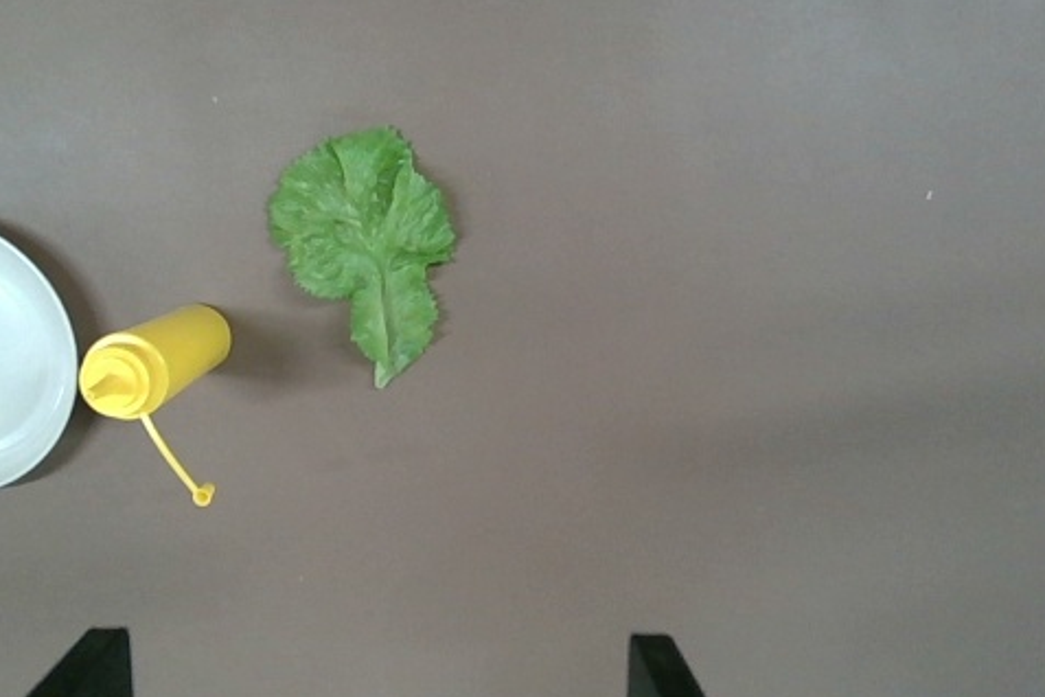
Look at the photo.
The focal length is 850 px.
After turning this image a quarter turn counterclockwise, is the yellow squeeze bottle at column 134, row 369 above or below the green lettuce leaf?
Below

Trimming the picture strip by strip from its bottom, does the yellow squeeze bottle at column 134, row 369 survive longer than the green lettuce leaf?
No

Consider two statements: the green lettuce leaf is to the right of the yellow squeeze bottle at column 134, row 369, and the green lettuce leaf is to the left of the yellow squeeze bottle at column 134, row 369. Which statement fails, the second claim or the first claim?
The second claim

